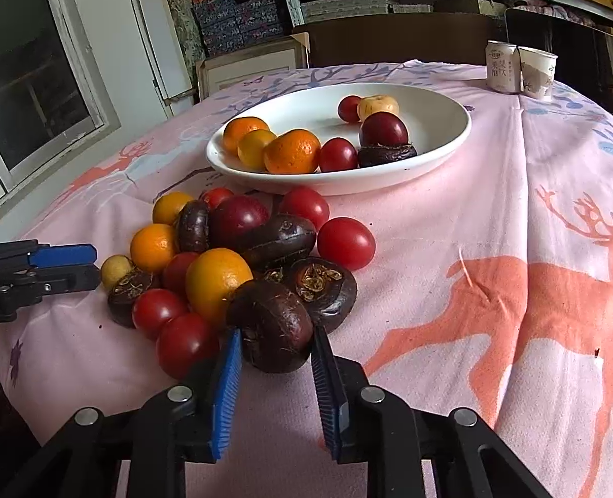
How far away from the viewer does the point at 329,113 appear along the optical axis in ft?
1.188

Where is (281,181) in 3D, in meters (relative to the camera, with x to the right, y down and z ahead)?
(-0.016, -0.044, 0.200)

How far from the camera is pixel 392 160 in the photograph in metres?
0.201

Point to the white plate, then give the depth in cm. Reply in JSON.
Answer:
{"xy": [442, 155], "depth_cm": 19.5}

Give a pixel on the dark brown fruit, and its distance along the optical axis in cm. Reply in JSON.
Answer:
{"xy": [273, 325], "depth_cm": 11.0}

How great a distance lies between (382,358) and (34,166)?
4.874 ft

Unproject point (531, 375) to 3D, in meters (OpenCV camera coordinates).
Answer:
(0.096, 0.051, 0.098)

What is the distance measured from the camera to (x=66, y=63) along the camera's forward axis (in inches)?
36.53

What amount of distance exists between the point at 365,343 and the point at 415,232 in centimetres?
8.4

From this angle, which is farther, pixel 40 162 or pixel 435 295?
pixel 40 162

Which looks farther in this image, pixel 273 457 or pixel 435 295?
pixel 435 295

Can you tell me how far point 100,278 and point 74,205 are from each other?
0.251 metres

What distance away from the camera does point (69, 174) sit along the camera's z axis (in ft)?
3.316

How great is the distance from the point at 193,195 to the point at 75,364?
0.195 meters

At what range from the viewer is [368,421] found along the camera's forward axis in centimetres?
7.0

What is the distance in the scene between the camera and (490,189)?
0.204 meters

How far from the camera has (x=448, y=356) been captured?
0.117m

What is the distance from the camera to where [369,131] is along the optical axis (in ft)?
0.778

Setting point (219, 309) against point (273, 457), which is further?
point (219, 309)
